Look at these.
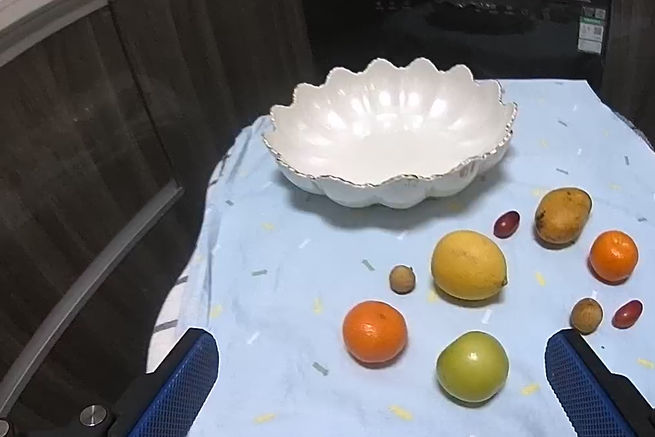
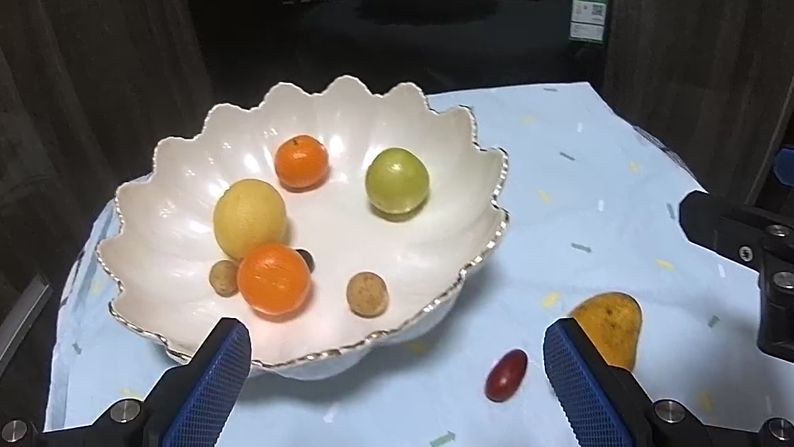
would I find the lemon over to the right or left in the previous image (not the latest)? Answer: Right.
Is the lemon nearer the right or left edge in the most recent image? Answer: Left.
